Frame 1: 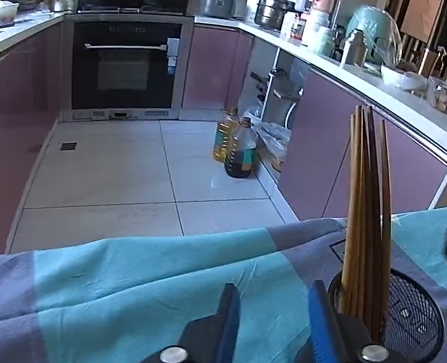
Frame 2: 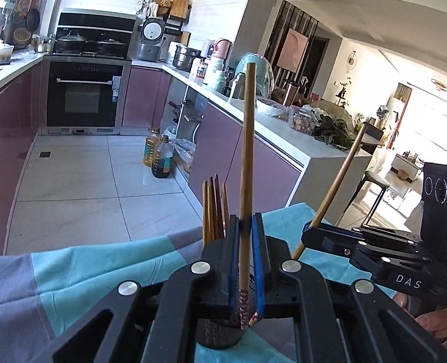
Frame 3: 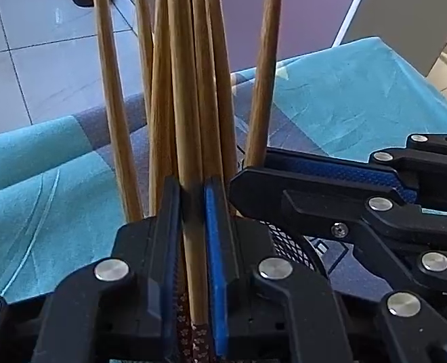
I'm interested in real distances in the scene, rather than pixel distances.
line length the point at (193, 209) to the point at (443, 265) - 7.4 centimeters
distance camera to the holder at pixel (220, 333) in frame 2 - 24.5 centimeters
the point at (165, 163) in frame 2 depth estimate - 186.9 centimeters
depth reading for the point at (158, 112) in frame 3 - 14.2 centimeters
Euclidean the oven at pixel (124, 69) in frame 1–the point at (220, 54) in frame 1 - 67.3 centimeters
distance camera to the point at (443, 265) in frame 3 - 9.2 centimeters
